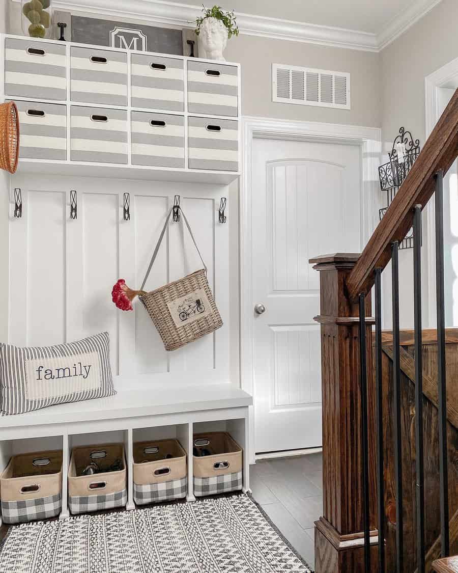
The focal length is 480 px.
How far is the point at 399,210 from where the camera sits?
1062 millimetres

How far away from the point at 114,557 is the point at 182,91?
2.21 metres

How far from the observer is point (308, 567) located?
6.04ft

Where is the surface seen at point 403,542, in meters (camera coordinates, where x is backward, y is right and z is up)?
(-1.29, 0.46, -0.68)

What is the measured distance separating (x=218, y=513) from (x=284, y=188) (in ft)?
6.37

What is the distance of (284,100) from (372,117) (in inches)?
25.3

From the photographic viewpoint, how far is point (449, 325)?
2.79 metres

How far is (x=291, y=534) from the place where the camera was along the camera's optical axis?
2.11 meters

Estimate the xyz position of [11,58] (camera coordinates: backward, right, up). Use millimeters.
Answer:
(-2320, -1042, 1092)

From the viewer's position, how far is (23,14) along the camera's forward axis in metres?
2.47

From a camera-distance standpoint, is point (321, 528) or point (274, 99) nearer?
point (321, 528)

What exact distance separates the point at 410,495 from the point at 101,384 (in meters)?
1.64

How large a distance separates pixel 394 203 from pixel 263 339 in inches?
80.4

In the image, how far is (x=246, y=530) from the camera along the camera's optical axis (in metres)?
2.12

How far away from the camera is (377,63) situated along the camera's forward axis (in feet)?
10.7

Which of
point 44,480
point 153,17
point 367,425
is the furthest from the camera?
point 153,17

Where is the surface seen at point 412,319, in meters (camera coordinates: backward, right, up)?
(-2.98, 1.13, -0.20)

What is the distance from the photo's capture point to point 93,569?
72.5 inches

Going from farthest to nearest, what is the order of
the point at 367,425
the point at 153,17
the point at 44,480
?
the point at 153,17 → the point at 44,480 → the point at 367,425

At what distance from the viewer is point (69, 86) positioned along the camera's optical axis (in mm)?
2412

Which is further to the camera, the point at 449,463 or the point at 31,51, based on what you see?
the point at 31,51

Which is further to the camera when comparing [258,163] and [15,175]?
[258,163]

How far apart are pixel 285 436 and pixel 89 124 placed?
2.18m
